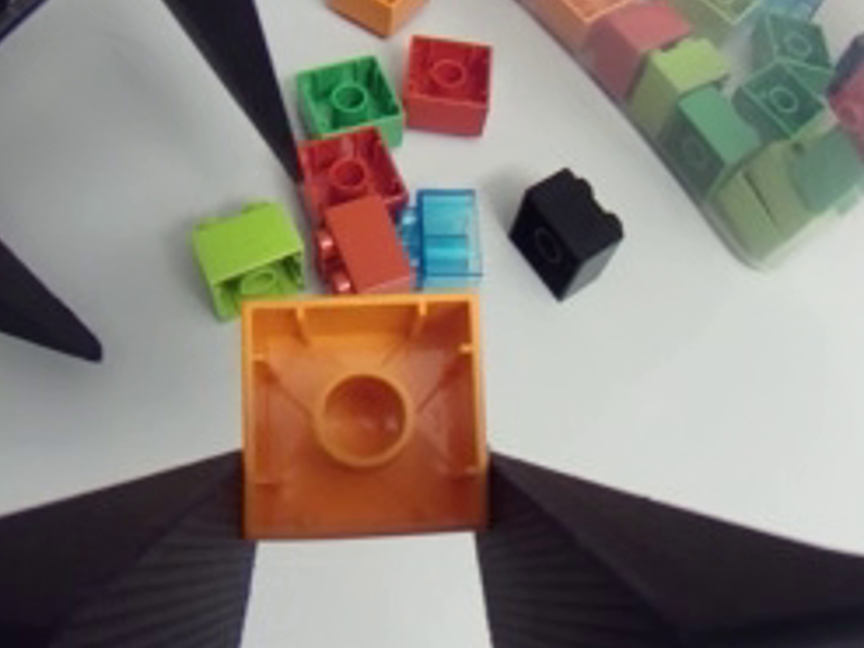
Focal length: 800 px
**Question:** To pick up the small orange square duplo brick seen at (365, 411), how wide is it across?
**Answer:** Probably around 3.0 cm.

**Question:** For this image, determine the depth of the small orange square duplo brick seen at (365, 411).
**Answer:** I'd say 9.9 cm.

